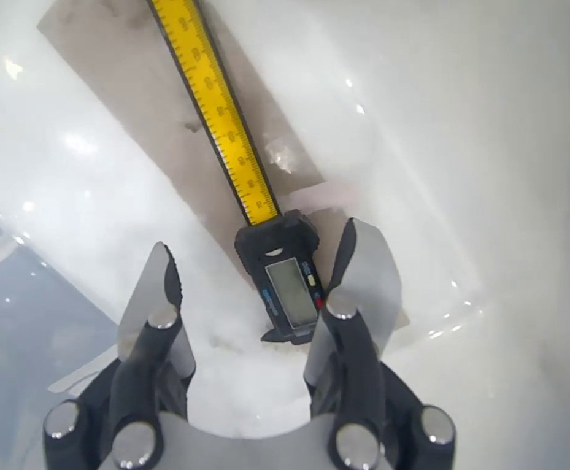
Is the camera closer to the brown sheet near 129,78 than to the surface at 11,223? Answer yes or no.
yes

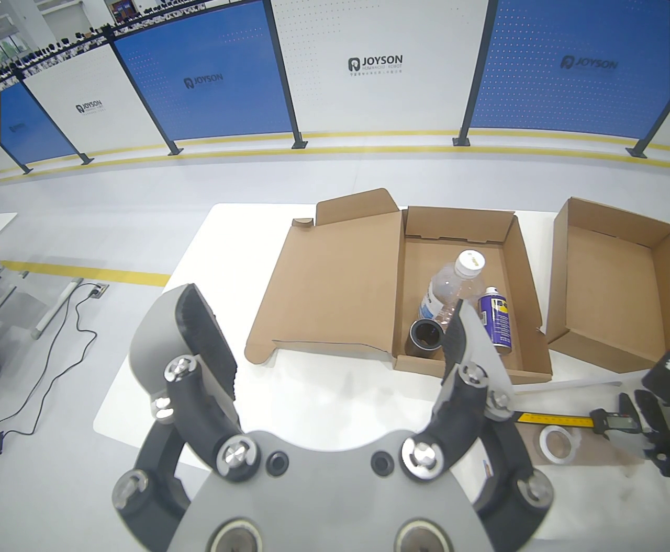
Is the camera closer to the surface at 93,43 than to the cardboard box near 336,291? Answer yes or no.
no

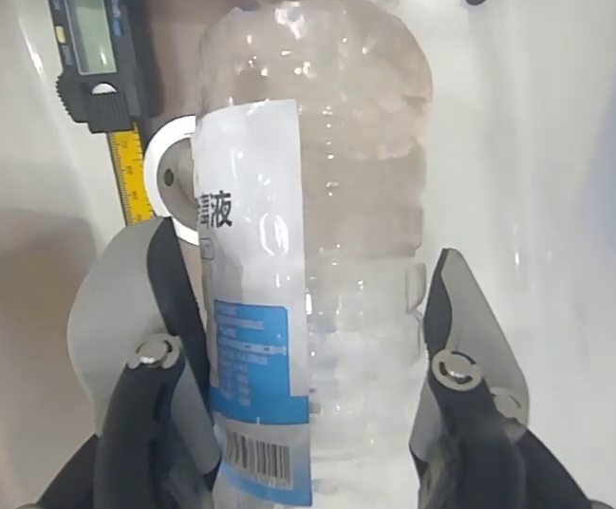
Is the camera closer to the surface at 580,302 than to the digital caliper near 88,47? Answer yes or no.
no

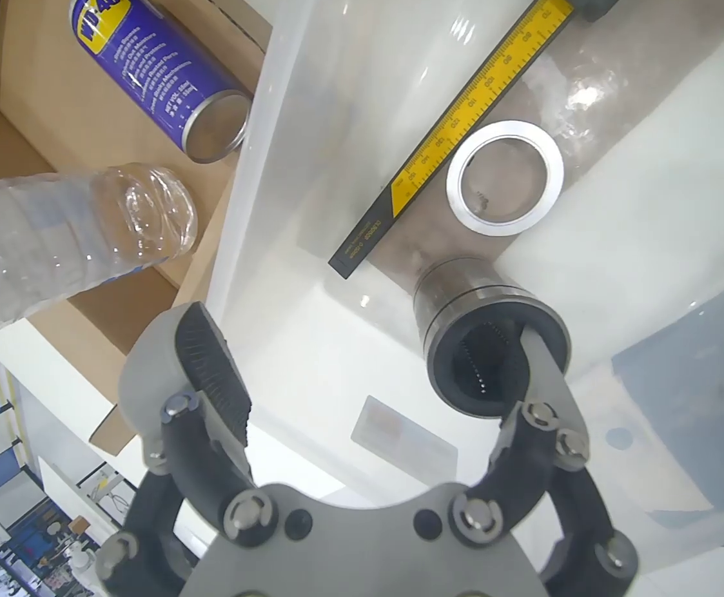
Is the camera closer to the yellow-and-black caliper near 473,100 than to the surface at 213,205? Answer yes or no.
yes

